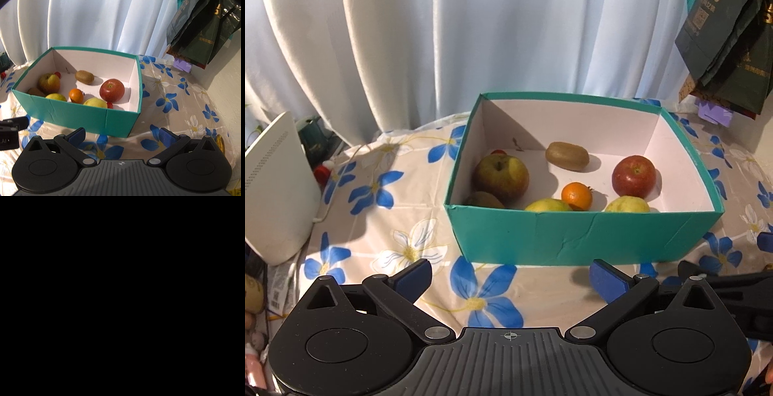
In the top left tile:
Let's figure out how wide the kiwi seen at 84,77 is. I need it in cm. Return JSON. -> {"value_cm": 3.8}
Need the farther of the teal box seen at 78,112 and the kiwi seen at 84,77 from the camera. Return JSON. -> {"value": "kiwi"}
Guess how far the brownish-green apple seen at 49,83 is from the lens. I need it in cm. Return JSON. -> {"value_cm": 25.1}
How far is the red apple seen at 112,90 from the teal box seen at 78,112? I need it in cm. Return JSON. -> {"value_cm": 12.2}
